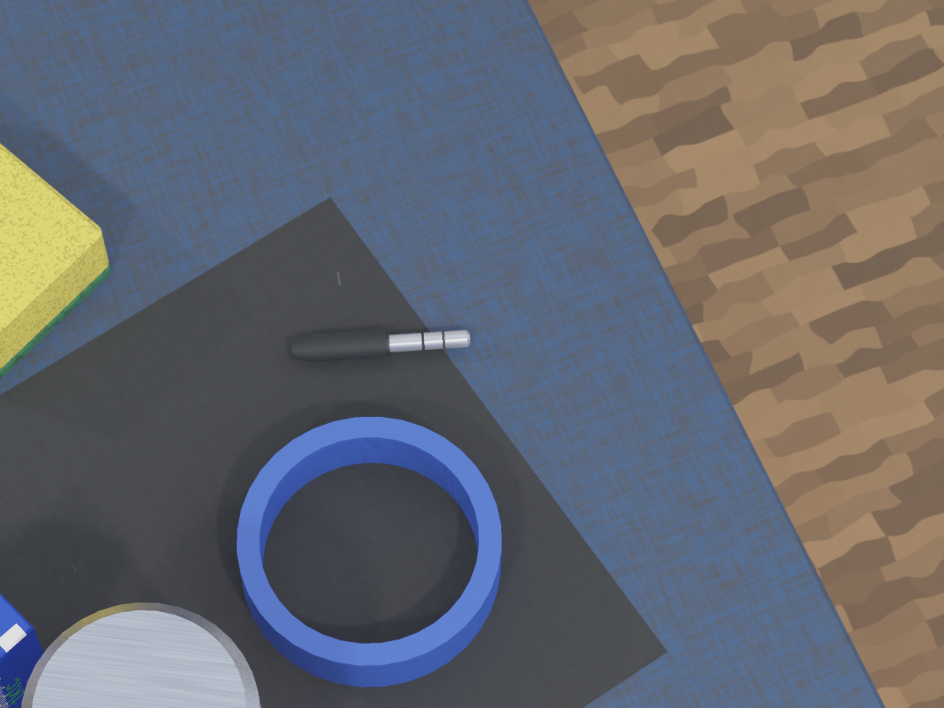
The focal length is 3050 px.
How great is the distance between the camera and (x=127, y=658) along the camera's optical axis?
94.4 cm

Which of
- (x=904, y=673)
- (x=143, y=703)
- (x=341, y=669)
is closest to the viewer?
(x=143, y=703)

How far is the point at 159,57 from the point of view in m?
1.156

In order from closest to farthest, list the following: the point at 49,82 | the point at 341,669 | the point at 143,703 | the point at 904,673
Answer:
the point at 143,703 < the point at 341,669 < the point at 49,82 < the point at 904,673

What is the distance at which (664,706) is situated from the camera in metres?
1.054

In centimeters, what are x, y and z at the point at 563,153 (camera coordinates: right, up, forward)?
(3.4, 7.5, 114.1)

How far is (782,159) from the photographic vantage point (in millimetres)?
1936

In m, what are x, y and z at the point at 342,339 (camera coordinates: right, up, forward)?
(-0.047, 0.005, 1.098)

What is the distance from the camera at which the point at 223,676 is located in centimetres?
94.2

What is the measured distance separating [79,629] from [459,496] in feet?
0.581

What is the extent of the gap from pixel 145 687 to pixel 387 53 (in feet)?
1.034

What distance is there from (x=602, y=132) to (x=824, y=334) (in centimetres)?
19.5

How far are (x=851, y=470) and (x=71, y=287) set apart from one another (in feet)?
2.776

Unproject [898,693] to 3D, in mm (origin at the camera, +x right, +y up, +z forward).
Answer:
(251, -200, 1793)

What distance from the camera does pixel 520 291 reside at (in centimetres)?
111.7

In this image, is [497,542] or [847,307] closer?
[497,542]

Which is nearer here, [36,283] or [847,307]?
[36,283]

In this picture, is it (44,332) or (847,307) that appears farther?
(847,307)

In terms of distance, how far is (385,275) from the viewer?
1.119 metres

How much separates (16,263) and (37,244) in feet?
0.034

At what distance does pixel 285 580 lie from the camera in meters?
1.071

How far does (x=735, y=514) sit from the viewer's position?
1.083m
